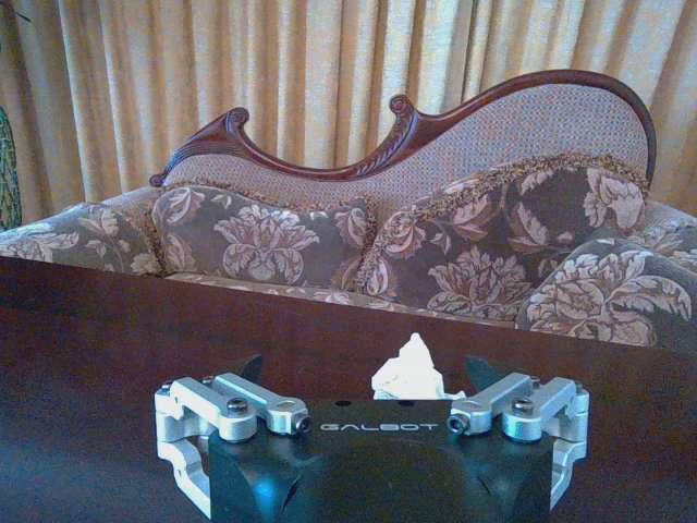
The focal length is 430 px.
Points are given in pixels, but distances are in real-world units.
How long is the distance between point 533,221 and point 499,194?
115 millimetres

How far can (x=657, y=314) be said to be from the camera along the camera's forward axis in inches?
28.08

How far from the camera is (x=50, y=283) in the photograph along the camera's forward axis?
0.34 metres

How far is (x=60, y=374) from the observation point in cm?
23.9

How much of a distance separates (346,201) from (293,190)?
21.2 centimetres

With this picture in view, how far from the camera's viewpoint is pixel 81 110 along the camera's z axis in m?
2.07

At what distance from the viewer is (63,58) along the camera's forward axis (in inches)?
79.62

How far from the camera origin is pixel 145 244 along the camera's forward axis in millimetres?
1303

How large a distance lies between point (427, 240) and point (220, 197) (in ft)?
2.12

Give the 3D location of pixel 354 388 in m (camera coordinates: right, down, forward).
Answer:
(0.006, 0.072, 0.248)

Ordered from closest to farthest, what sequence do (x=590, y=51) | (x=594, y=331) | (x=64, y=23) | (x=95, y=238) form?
1. (x=594, y=331)
2. (x=95, y=238)
3. (x=590, y=51)
4. (x=64, y=23)

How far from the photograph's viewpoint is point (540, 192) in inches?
44.26

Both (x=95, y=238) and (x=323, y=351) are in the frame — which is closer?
(x=323, y=351)

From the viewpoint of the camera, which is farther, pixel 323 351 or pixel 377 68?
pixel 377 68

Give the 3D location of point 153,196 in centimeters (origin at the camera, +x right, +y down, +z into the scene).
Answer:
(-67.6, -23.9, 150.4)

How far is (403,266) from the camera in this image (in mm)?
1209

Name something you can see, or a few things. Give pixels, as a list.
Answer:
- white crumpled scrap (410, 367)

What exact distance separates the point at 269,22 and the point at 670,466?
80.55 inches
